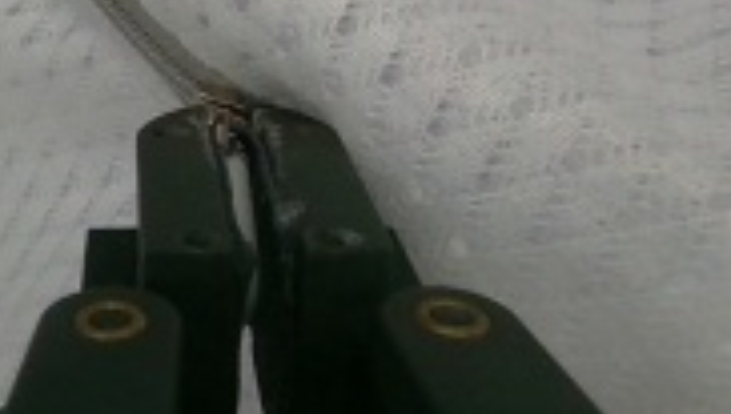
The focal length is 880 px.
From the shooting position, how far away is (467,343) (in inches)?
2.82

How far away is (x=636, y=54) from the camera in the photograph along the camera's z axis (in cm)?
12.6

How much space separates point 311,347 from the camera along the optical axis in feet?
0.255

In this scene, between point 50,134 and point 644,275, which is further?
point 50,134

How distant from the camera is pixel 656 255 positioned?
102 millimetres

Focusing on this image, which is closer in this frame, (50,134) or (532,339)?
(532,339)

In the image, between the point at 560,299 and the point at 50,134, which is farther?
the point at 50,134

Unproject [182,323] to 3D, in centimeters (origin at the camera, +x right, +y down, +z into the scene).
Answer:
(-1.6, 1.0, 7.6)

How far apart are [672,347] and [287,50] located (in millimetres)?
54

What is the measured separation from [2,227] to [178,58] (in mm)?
38

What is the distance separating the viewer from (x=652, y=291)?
4.04 inches

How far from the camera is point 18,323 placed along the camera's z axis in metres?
0.121

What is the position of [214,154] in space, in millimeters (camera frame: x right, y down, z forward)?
(-16, -6, 93)

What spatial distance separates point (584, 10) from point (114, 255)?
86 mm

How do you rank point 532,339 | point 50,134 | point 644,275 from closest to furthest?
point 532,339 < point 644,275 < point 50,134

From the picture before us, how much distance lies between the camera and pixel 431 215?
0.344 ft

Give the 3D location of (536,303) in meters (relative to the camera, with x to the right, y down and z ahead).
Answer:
(0.018, 0.011, 0.105)

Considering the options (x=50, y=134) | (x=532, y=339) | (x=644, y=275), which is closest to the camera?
(x=532, y=339)

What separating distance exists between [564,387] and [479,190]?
3.9cm

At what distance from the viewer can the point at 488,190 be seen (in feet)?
0.338

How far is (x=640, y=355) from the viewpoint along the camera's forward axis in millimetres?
104

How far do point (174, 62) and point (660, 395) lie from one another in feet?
0.240

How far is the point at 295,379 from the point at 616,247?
4.2 cm
